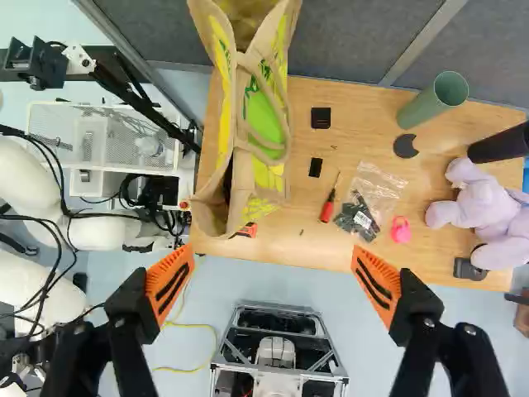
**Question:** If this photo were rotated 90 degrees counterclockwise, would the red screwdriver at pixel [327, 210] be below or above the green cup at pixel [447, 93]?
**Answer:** below

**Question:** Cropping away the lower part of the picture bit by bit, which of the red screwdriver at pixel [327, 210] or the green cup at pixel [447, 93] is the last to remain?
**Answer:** the green cup

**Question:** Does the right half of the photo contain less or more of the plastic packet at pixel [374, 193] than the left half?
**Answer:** more

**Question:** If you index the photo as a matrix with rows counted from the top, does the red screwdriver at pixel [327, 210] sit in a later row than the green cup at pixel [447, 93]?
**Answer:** yes

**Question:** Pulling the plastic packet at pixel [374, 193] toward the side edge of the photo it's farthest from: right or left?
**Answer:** left

